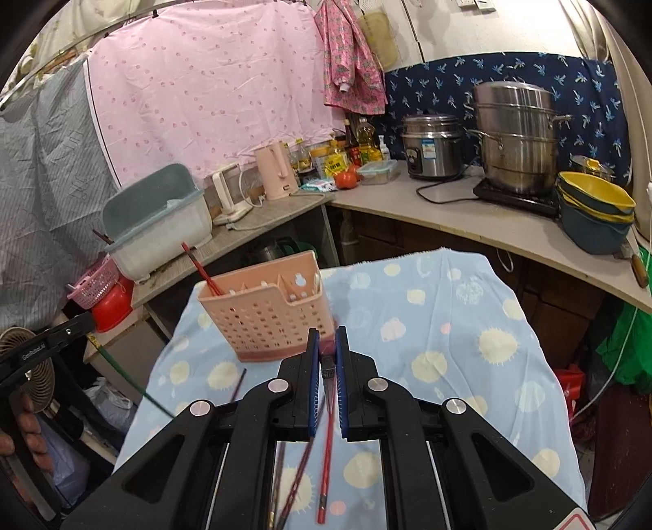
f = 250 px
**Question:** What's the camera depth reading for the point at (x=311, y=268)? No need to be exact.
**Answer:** 0.39 m.

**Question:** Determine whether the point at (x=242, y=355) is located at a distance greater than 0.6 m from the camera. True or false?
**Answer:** False.

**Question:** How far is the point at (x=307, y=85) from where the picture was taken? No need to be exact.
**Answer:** 1.08 m.

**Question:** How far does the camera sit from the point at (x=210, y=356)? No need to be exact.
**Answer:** 0.44 m.

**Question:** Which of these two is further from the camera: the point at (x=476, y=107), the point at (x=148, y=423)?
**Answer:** The point at (x=476, y=107).

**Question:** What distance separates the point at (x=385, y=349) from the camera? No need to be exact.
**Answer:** 0.37 m.

